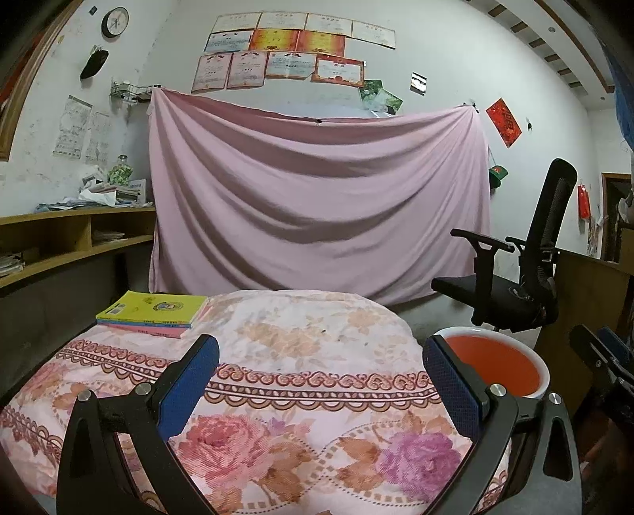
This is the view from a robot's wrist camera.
### Are the camera and the yellow cover at (155,313) separated by more than 20 centimeters?
[1] Yes
[2] No
[1] Yes

### What's the camera's distance to the floral cloth at (277,345)?
[1] 51 centimeters
[2] 20 centimeters
[3] 32 centimeters
[4] 80 centimeters
[3] 32 centimeters

### How far away from the viewer does the pink sheet at (317,198) sit?
[1] 109 centimeters
[2] 64 centimeters
[3] 187 centimeters
[1] 109 centimeters

### Tell me how far into the scene pixel (186,448) sits, measured from the camera.
[1] 7 centimeters
[2] 14 centimeters
[2] 14 centimeters

